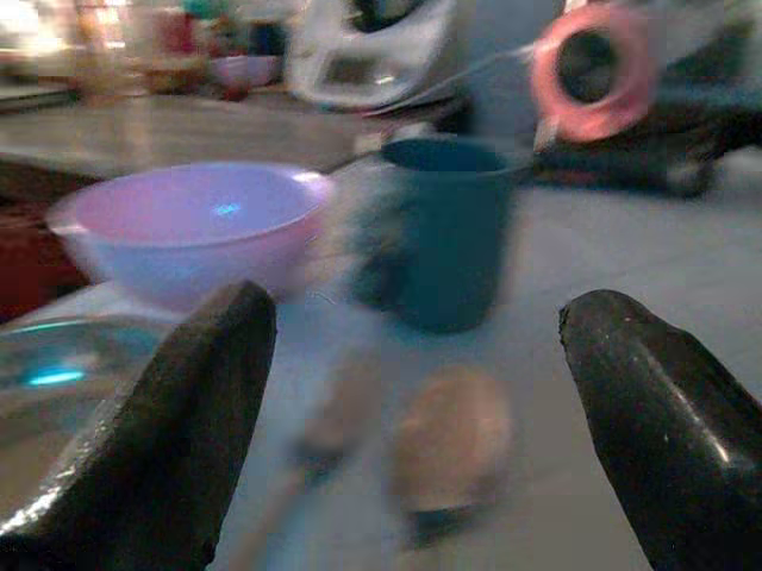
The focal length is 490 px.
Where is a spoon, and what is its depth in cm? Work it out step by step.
Location: (454, 434)
Edges: (392, 468), (503, 468)
Size in pixels = 503 - 392 = 111 px
Real size ≈ 4.3 cm
Distance from the camera = focal length × real size / size in pixels = 490 × 4.3 / 111 = 19.0 cm
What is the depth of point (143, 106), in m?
0.87
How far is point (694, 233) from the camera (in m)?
0.39
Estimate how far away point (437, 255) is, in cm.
22.3
